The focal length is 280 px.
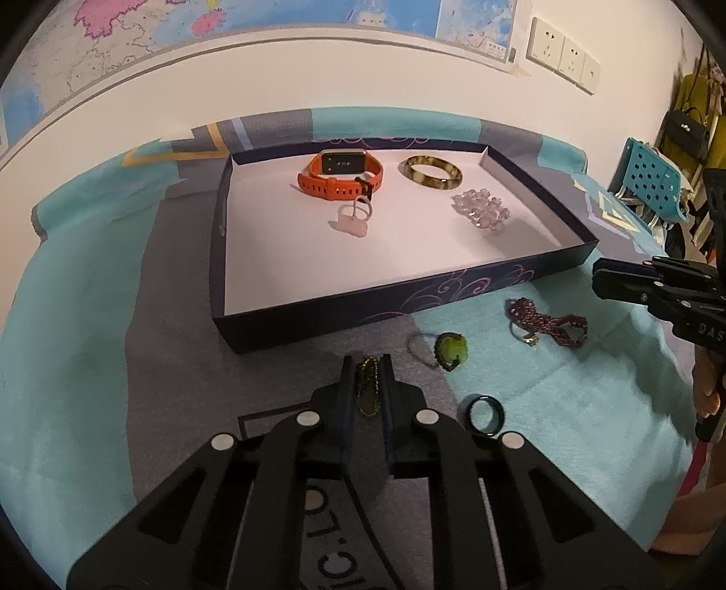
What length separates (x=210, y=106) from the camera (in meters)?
0.233

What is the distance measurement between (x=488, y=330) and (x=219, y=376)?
152mm

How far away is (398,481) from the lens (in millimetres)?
100

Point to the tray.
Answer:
(318,313)

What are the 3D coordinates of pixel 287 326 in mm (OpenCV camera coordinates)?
(-36, 15, 126)

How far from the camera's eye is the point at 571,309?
17.2cm

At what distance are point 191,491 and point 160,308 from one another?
130 millimetres

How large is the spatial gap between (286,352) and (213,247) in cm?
6.9

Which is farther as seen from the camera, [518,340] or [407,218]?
[407,218]

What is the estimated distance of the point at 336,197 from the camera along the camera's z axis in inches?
8.49

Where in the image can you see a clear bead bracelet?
(481, 209)

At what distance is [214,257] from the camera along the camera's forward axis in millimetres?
132

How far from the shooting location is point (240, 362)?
0.128 meters

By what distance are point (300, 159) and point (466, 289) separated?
19.4cm

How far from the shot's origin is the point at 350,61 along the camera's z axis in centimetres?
24.9

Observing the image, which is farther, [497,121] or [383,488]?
[497,121]

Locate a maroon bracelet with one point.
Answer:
[547,325]

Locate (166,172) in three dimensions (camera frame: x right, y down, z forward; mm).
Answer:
(-236, -144, 247)

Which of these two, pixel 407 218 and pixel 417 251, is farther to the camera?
pixel 407 218

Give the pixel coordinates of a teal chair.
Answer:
(654,182)

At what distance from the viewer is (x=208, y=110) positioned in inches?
9.24

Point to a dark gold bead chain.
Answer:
(368, 390)

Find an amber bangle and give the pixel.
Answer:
(431, 175)
